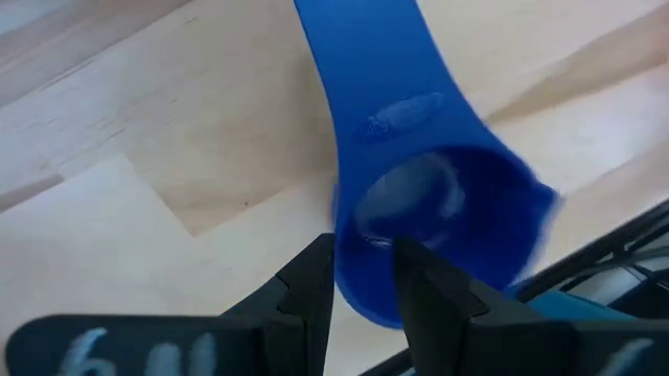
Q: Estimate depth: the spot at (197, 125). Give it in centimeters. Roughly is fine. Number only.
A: 13
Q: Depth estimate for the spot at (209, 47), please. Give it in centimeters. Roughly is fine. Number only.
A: 12
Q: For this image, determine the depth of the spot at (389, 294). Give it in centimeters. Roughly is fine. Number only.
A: 13
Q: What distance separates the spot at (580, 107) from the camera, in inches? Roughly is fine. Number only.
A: 7
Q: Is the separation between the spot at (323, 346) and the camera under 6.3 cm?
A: No
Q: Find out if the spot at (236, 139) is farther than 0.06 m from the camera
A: Yes
